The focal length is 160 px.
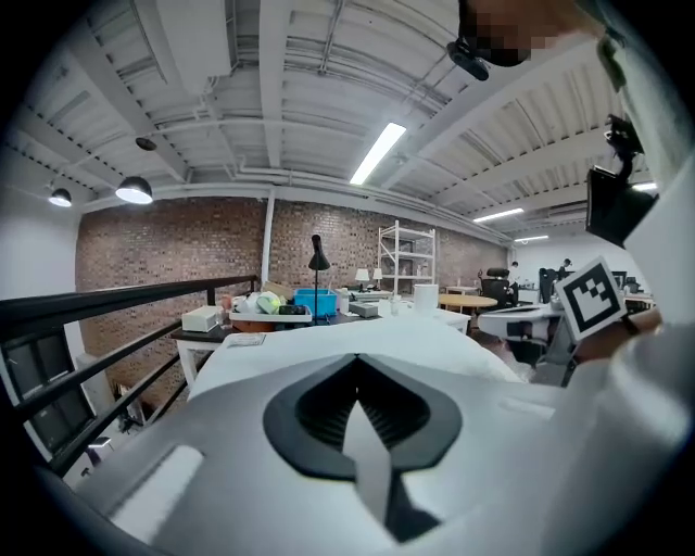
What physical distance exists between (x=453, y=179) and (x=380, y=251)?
2.11 metres

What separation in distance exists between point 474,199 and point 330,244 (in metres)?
3.58

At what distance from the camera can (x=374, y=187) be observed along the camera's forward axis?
2.75 m

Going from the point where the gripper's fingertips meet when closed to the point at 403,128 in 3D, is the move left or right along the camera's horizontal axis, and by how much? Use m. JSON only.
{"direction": "right", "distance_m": 0.465}

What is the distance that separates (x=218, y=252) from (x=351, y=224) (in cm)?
251.8

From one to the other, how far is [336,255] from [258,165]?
2231mm

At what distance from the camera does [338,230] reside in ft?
10.17

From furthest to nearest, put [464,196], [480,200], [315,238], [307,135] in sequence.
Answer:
[480,200], [464,196], [307,135], [315,238]

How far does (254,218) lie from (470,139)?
3.69 meters

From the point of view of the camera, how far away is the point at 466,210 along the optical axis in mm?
3923

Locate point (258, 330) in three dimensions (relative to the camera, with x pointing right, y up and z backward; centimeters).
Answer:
(-43.4, -27.0, -68.6)

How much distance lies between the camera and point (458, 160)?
2.13 metres

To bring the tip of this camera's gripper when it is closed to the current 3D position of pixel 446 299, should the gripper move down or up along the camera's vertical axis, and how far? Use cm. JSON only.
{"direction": "down", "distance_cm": 29.8}

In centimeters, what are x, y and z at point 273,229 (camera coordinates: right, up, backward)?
(-140.3, 77.8, -271.4)

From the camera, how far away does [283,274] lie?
2772mm

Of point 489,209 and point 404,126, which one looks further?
point 489,209

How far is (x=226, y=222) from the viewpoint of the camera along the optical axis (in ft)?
8.01

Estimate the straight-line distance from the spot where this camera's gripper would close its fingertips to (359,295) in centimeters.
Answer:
220.4

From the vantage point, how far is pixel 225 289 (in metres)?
2.40

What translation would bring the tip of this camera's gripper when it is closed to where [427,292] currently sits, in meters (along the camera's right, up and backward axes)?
(0.494, -0.077, -0.921)

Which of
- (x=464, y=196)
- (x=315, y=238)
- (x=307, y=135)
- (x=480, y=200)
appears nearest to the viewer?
(x=315, y=238)

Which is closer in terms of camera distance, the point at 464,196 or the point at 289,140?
the point at 289,140

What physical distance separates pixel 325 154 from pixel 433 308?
2733 millimetres

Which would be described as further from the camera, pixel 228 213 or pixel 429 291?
pixel 228 213

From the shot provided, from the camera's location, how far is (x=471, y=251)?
4.34m

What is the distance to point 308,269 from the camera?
2914 millimetres

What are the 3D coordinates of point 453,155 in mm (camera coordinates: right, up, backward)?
(1633, 1893, -2057)
